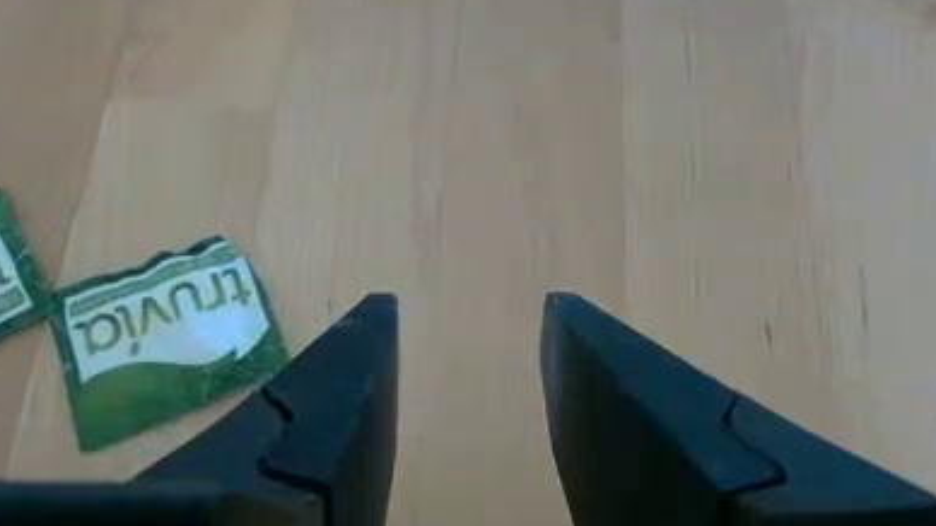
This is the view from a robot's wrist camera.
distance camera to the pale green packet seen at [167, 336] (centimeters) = 18.4
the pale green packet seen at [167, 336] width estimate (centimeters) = 4.9
